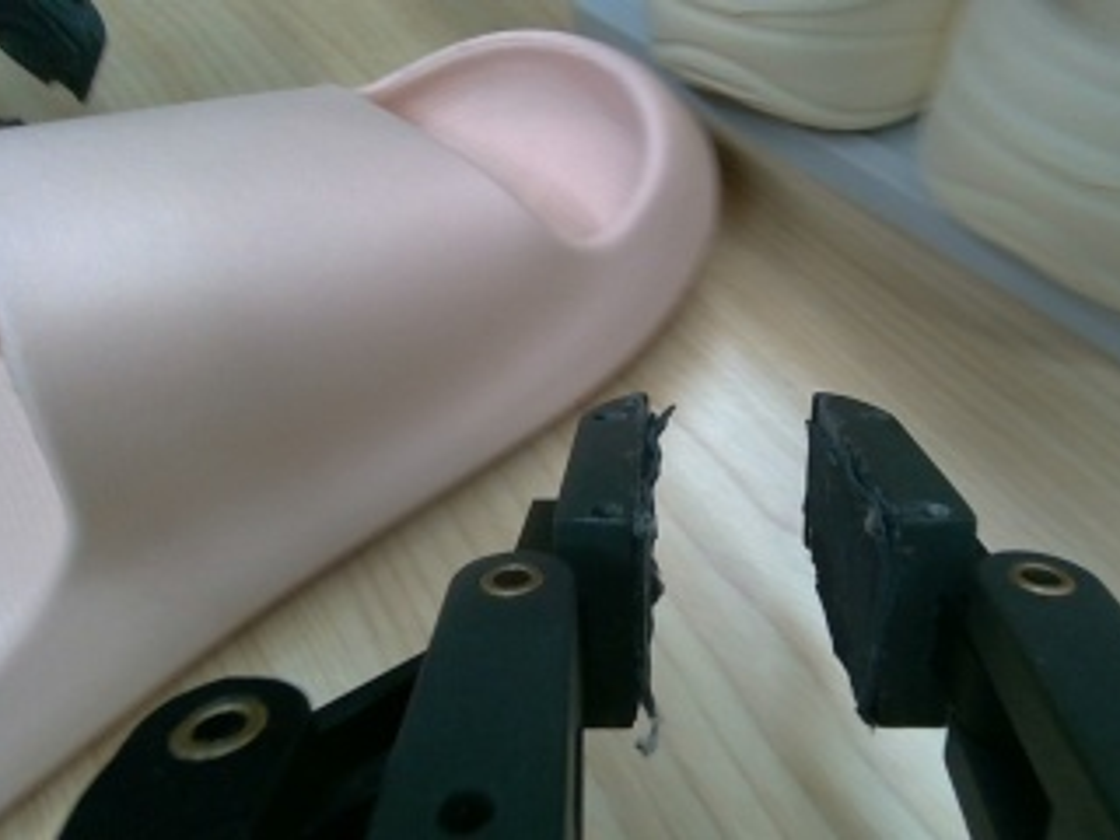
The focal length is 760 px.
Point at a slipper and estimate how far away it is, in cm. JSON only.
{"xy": [281, 292], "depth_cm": 13.0}
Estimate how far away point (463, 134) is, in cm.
19.1
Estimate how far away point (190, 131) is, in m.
0.128
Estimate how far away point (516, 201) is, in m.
0.145
